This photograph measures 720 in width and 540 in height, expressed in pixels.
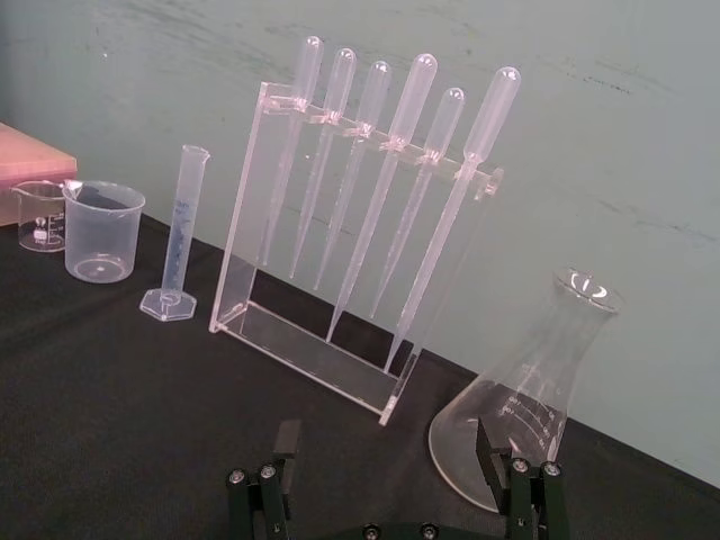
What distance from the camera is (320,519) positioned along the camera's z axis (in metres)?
0.242

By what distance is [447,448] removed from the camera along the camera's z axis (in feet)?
0.963

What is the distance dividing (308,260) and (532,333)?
0.467m

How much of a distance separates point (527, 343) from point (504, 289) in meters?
0.386

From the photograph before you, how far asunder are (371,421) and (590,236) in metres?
0.418

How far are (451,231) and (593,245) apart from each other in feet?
1.256

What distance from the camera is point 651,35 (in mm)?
489

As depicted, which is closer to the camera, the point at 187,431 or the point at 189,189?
the point at 187,431

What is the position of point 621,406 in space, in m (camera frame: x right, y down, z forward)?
(0.368, 0.186, 0.630)

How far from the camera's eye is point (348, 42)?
1.973ft

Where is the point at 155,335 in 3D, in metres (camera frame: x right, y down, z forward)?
(-0.153, 0.043, 0.324)

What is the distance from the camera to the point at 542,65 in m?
0.533

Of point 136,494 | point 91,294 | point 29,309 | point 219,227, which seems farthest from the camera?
point 219,227

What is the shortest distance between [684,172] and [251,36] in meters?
0.604

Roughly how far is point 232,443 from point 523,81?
0.522 metres

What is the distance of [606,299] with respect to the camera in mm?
245

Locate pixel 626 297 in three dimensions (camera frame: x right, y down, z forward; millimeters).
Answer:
(347, 27, 583)

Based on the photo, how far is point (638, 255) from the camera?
56.4 centimetres

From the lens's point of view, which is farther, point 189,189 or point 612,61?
point 612,61

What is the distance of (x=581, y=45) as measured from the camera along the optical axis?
0.514m

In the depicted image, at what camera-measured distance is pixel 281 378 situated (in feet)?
1.074

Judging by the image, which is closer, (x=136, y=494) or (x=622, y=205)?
(x=136, y=494)

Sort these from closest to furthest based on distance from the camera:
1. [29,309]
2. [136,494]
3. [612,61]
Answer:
[136,494] < [29,309] < [612,61]
